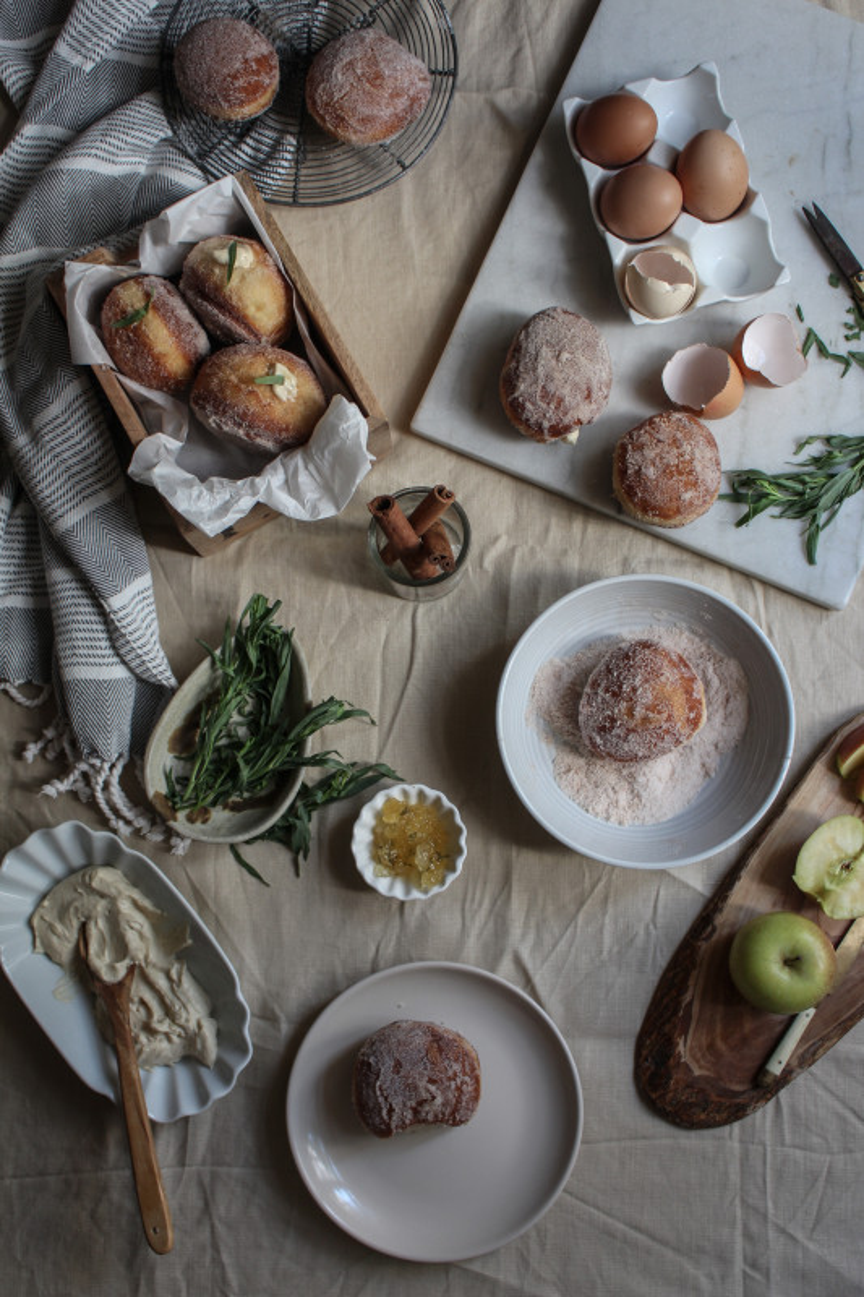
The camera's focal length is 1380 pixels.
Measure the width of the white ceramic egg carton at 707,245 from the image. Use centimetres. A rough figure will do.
11 cm

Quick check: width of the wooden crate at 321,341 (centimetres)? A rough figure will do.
20 cm

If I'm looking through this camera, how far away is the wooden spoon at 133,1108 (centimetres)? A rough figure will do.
90 cm

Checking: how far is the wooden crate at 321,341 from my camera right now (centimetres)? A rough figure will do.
90 cm

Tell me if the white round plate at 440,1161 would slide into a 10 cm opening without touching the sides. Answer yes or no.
no

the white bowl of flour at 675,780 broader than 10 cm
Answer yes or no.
yes

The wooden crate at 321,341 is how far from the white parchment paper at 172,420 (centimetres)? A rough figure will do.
11 cm

